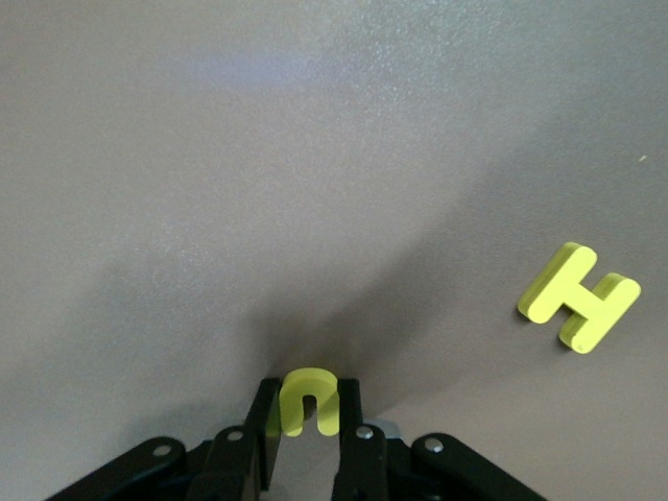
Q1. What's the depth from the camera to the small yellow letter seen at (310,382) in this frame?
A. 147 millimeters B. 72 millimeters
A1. A

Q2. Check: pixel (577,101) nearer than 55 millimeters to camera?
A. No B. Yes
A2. A

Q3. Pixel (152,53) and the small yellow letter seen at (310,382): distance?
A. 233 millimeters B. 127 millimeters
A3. B

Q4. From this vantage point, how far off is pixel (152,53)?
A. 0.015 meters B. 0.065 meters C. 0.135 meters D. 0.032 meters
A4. C

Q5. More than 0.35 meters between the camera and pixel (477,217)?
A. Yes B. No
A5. B

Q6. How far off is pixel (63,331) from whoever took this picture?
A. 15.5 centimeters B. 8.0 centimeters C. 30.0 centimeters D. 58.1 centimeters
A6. A

